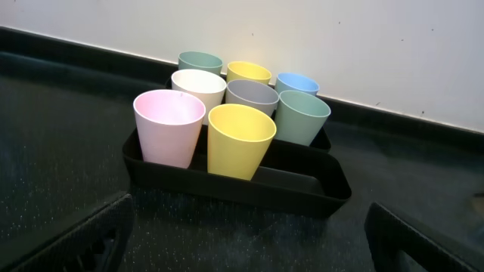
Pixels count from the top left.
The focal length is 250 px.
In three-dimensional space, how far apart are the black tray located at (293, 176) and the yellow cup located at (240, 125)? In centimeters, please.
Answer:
Approx. 11.5 centimeters
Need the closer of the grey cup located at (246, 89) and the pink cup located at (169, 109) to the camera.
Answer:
The pink cup
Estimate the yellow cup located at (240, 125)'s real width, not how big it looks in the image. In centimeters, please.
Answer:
Approx. 6.4 centimeters
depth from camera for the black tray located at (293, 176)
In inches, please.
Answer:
Approx. 13.8 inches
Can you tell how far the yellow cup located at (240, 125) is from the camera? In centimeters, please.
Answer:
Approx. 30.0 centimeters
